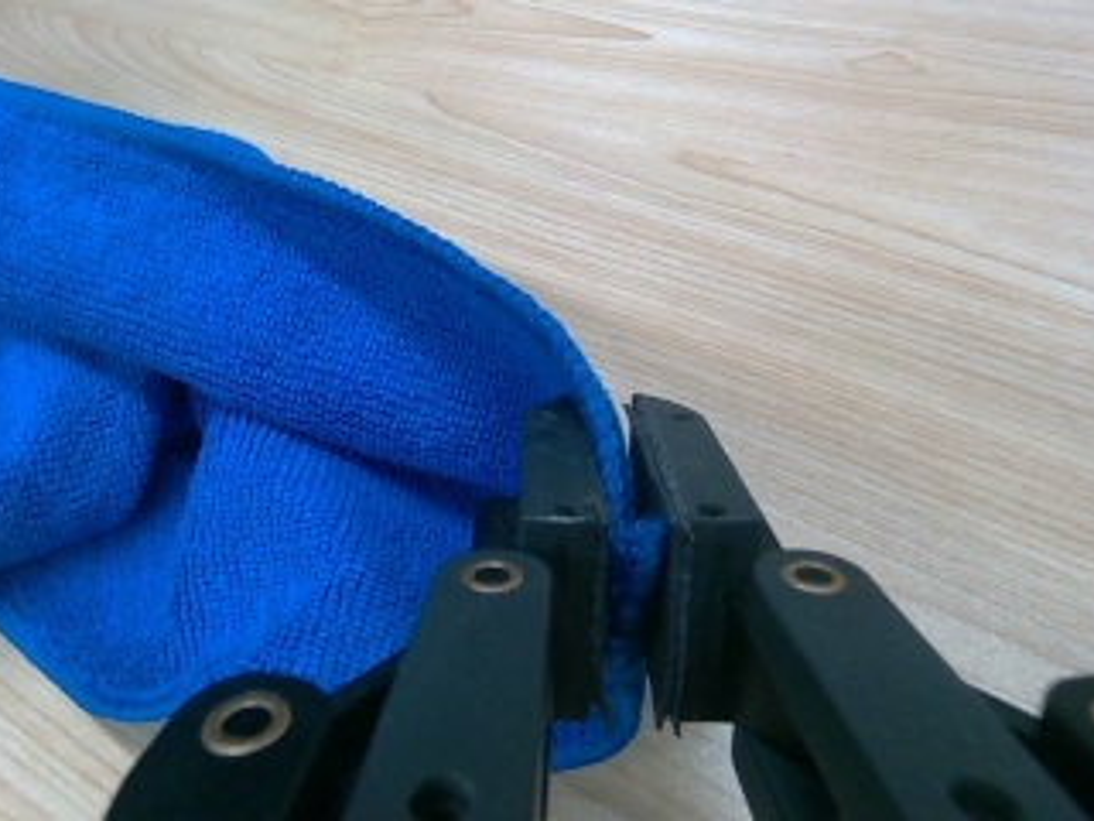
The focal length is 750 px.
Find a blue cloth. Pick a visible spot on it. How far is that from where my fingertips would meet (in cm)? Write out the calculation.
Where the fingertips would meet: at (601, 453), depth ≈ 11.2 cm
Blue cloth: at (182, 449), depth ≈ 16.8 cm
Forward = object depth − fingertip depth = 16.8 − 11.2 = 5.6 cm
Right of the fingertips ≈ -9.0 cm
Down from the fingertips ≈ 0.3 cm
Total distance = √(forward² + right² + down²) = √(5.6² + (-9.0)² + 0.3²) = 10.6 cm
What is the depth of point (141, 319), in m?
0.143
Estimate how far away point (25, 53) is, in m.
0.318
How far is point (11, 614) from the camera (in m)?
0.149
